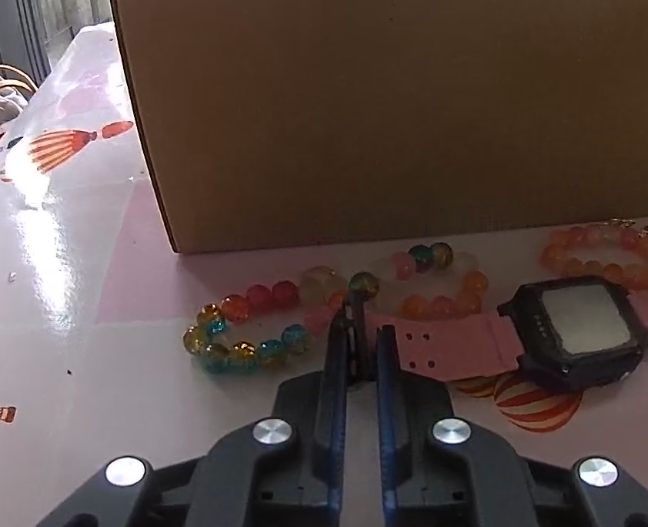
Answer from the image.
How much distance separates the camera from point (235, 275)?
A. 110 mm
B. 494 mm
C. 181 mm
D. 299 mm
C
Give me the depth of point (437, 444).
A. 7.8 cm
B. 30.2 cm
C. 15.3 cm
A
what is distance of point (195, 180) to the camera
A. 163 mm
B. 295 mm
A
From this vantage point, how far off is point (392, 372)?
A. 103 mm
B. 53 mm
A
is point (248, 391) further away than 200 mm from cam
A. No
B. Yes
A
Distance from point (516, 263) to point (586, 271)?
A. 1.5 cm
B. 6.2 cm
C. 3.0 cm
C
